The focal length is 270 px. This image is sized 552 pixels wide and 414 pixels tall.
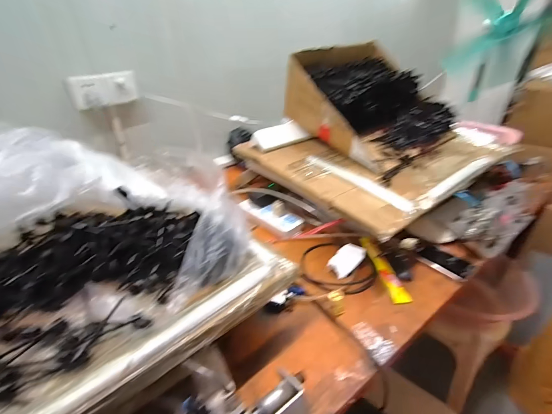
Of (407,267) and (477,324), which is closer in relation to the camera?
(407,267)

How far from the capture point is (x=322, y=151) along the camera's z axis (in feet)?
2.766

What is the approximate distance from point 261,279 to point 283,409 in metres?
0.162

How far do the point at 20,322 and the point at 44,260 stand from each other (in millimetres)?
83

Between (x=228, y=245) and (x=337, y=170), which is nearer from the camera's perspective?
(x=228, y=245)

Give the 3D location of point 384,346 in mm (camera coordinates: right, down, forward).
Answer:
(185, 238, 462)

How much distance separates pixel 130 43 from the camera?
2.616 ft

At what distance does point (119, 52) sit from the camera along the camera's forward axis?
0.794 metres

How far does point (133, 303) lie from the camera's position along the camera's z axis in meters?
0.375

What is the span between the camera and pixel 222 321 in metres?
0.360

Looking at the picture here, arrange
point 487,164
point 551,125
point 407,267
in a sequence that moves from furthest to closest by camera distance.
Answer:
point 551,125 → point 487,164 → point 407,267

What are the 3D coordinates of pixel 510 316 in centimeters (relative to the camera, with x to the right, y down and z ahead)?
(67.0, 31.3, 78.0)

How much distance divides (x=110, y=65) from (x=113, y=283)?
2.281 feet

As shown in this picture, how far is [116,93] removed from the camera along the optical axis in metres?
0.812

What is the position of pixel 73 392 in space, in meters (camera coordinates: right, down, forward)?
(-0.211, 0.194, 0.280)

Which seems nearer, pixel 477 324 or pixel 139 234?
pixel 139 234

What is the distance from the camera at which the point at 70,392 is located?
28.2 centimetres

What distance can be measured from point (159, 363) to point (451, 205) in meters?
0.703

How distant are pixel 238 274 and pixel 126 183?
0.841 ft

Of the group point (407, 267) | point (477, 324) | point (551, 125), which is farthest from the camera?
point (551, 125)

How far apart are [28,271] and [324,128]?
2.354 feet

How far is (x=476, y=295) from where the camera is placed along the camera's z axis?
81.3 cm

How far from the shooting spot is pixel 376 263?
0.617 meters
